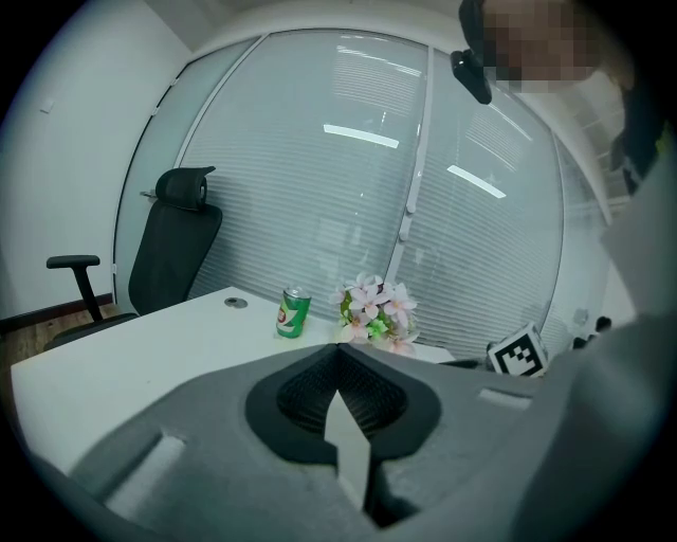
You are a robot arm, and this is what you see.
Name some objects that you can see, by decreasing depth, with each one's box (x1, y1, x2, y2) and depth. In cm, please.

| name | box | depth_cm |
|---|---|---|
| green soda can | [276, 287, 311, 338] | 33.0 |
| pink flower bouquet | [330, 273, 419, 356] | 25.4 |

